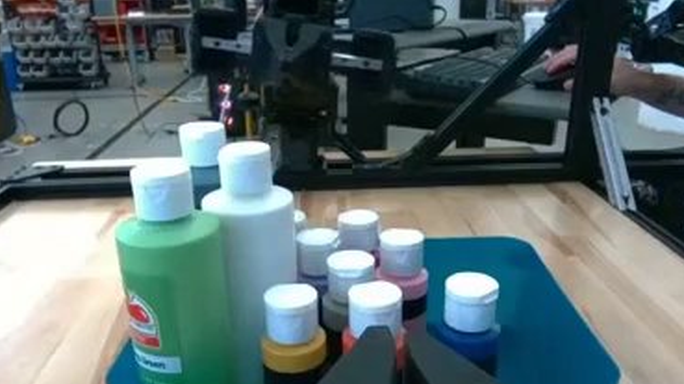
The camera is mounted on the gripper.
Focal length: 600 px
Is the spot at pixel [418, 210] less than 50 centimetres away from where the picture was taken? No.
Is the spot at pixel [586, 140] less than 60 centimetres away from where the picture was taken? No.
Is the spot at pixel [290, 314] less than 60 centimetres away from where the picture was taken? Yes.
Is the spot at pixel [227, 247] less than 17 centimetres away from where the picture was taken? No.
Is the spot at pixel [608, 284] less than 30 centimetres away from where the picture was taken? No.
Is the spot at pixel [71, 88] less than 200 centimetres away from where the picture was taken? No.
